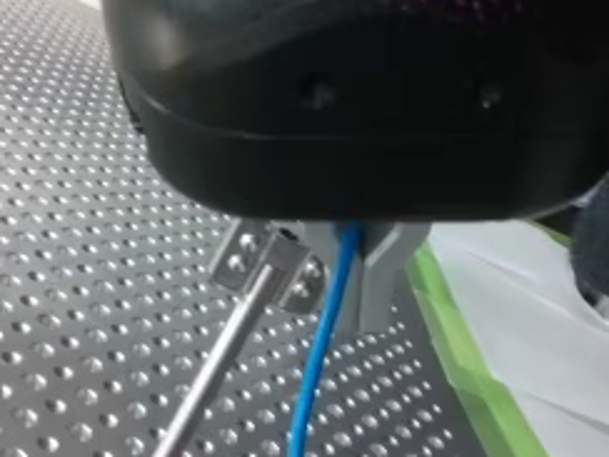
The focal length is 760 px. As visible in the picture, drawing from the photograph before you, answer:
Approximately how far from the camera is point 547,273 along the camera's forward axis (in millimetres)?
811

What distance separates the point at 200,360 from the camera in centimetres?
35.0

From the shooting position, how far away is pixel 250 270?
20.6 cm

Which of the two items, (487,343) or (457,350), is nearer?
(457,350)

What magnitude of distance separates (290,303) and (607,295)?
0.727 metres

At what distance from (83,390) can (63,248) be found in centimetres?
10.3

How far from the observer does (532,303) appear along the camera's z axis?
2.274 ft

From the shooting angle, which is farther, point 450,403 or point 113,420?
point 450,403

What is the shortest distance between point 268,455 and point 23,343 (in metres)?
0.110

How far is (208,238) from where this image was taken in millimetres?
463

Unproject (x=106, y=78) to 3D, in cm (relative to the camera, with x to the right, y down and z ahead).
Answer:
(-16.0, -12.0, 62.1)

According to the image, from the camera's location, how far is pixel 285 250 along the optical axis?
0.203m

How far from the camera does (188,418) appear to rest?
8.86 inches

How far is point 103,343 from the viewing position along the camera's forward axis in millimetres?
326

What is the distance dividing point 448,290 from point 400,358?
0.145m

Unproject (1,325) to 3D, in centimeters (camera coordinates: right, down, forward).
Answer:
(-12.3, 3.9, 30.5)

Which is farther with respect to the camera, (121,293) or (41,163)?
(41,163)
